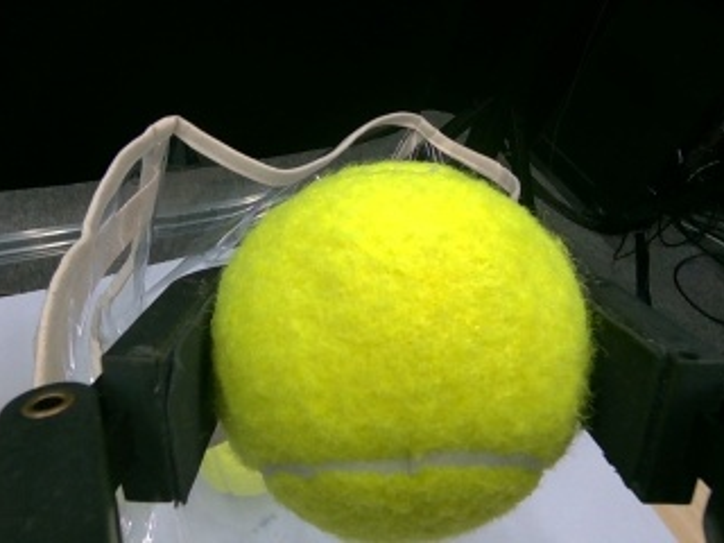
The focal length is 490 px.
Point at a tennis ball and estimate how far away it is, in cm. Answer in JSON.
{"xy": [403, 333], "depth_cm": 6.7}
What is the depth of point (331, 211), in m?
0.075
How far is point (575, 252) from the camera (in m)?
1.496
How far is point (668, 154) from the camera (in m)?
1.342
